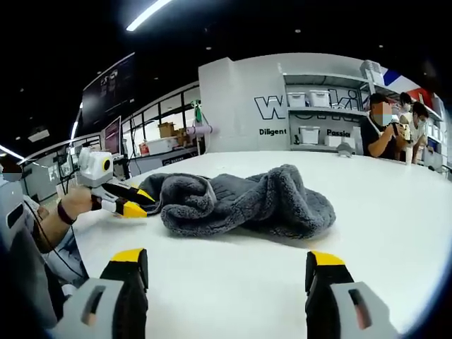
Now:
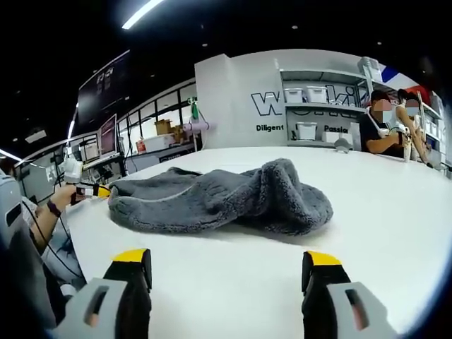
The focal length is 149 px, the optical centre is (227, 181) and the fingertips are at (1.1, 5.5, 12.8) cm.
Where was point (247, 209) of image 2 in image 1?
[254, 213]
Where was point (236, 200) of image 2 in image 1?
[244, 206]
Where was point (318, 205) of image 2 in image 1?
[321, 210]
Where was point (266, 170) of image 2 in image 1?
[272, 176]
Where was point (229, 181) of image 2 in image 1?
[235, 186]
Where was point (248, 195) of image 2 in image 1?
[255, 200]
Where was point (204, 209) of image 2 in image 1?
[212, 213]
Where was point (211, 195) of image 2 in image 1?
[218, 200]
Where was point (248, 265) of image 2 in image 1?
[255, 268]
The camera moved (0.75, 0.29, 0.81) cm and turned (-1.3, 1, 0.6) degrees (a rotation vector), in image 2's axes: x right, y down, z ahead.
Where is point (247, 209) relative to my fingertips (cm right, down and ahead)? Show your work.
Match in image 1: (254, 213)
Lens distortion: small
Without the rotation = (254, 213) rotated by (1.3, -1, -0.6) degrees = (252, 209)
Disparity in x = 252 - 247 = 5 px, too small to triangulate
Depth by eye ~ 18.8 cm
Right of the camera = (x - centre x) * depth / focal length = (247 - 227) * 18.8 / 149 = 2.5 cm
Down from the camera = (y - centre y) * depth / focal length = (209 - 181) * 18.8 / 149 = 3.5 cm
From the fingertips = (right, down, depth) - fingertips = (2.5, 3.5, 18.8) - (1.1, 5.5, 12.8) = (1.4, -2.0, 6.0) cm
If I closed now, would that point be between the fingertips? no
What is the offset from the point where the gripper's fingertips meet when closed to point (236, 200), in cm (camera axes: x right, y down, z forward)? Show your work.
Match in image 1: (244, 206)
Lens distortion: small
Without the rotation = (244, 206) rotated by (1.3, -1, -0.6) degrees = (242, 202)
Disparity in x = 242 - 236 = 6 px, too small to triangulate
Depth by eye ~ 18.5 cm
Right of the camera ~ 1.2 cm
Down from the camera ~ 2.5 cm
From the fingertips = (right, down, depth) - fingertips = (1.2, 2.5, 18.5) - (1.1, 5.5, 12.8) = (0.1, -3.0, 5.7) cm
If I closed now, would that point be between the fingertips? no
